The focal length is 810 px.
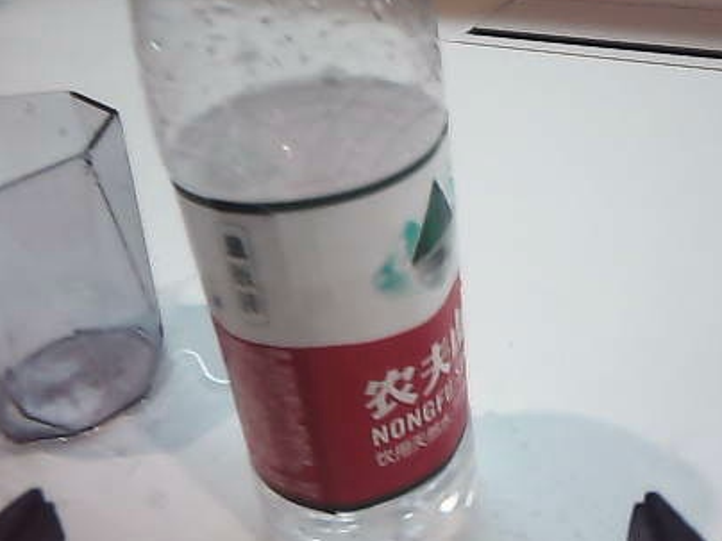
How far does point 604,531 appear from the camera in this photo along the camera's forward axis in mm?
232

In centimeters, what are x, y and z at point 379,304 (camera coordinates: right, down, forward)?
(0.4, 0.7, 17.3)

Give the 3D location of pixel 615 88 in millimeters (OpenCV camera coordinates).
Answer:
(155, -110, 478)

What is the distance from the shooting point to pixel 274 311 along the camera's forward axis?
0.172 metres

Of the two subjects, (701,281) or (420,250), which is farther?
(701,281)

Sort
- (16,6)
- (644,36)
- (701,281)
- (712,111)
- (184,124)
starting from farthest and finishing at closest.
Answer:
(16,6), (644,36), (712,111), (701,281), (184,124)

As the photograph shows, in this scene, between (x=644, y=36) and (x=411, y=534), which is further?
(x=644, y=36)

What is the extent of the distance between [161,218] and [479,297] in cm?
17.8

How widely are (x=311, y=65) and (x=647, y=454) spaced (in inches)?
6.69

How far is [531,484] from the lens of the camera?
0.249 m

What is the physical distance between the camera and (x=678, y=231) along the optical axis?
34.6cm

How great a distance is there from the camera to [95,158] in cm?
25.3

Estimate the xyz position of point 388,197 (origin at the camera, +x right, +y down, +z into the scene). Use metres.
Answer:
(0.005, -0.015, 0.161)

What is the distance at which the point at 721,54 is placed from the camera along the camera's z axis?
19.62 inches

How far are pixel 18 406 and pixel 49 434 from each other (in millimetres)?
17

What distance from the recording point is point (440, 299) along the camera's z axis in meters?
0.185

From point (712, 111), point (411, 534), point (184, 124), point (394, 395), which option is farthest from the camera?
point (712, 111)

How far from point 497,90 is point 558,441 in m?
0.291

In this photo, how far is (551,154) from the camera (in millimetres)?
420

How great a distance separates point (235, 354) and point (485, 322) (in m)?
0.147

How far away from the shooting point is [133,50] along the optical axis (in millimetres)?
646

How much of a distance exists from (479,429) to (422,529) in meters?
0.055
